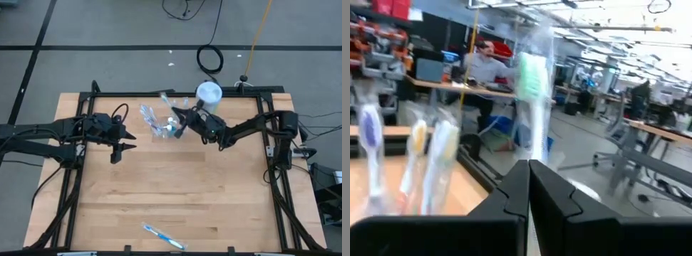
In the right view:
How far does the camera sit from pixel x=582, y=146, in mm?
4097 millimetres.
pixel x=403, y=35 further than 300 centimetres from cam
No.
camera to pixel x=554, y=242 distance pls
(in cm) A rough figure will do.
7 centimetres.
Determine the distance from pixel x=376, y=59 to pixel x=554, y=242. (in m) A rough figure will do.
2.08 metres.
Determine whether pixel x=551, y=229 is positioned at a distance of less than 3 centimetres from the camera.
No.
